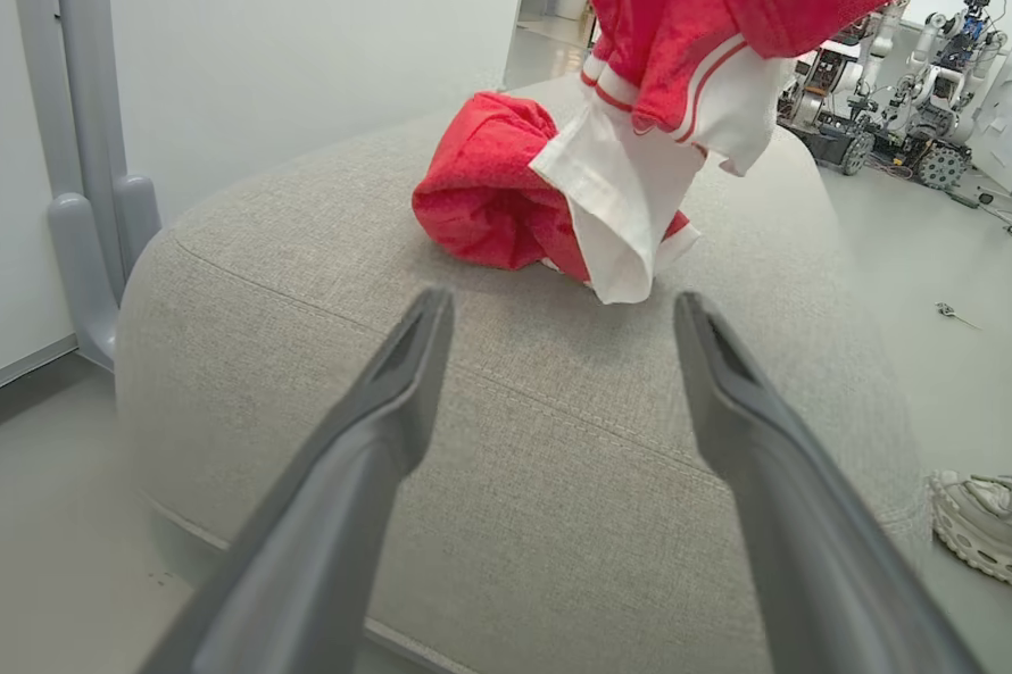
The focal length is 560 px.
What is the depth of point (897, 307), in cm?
152.9
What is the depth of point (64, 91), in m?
0.49
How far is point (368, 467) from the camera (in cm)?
7.3
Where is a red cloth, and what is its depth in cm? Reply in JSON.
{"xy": [494, 214], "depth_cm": 31.8}
